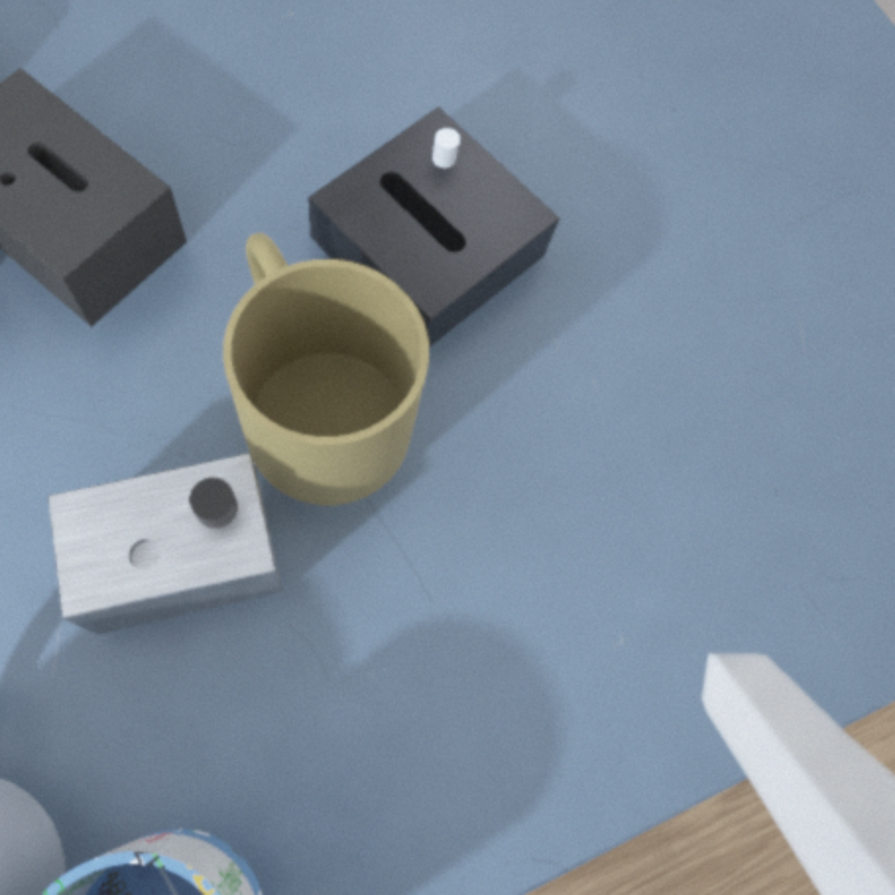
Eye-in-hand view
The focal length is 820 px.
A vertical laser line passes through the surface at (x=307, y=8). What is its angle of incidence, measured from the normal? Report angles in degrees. Around 0 degrees.
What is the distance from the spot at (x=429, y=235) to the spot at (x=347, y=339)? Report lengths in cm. Around 6 centimetres.
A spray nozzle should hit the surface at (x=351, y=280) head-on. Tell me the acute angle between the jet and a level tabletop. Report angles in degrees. Around 1 degree.
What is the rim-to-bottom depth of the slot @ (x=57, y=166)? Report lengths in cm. Around 2 centimetres.
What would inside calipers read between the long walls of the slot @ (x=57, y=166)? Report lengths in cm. Around 1 centimetre.
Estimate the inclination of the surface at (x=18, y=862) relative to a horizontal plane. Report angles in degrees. Around 90 degrees.
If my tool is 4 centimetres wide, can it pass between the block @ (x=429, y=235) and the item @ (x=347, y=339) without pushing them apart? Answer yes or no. No.
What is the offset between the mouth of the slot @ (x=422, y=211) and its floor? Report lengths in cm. Around 2 centimetres.
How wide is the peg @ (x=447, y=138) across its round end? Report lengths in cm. Around 1 centimetre.
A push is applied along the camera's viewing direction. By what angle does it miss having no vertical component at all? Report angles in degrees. Around 69 degrees.
